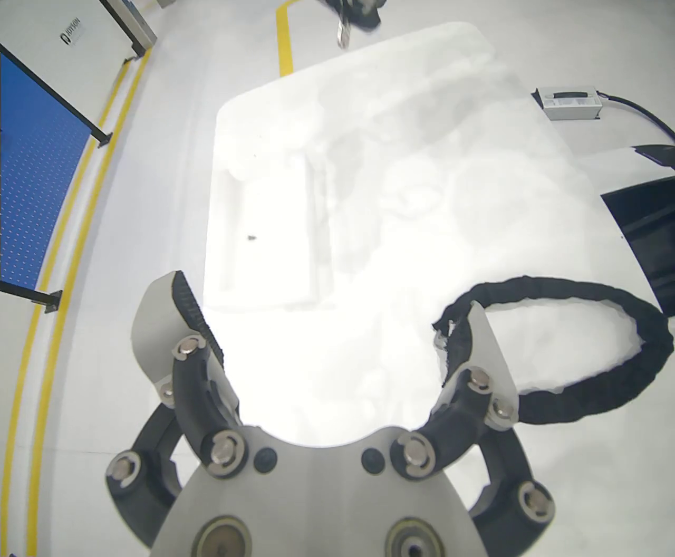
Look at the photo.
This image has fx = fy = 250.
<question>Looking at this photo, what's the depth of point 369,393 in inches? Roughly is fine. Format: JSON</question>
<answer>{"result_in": 12}</answer>
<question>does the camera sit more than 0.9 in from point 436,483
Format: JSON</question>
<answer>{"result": true}</answer>
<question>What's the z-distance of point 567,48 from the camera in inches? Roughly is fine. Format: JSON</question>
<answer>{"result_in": 45}</answer>
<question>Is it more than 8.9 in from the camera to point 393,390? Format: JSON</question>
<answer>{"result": true}</answer>
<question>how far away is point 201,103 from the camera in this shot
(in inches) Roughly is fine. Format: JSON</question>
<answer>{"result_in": 73}</answer>
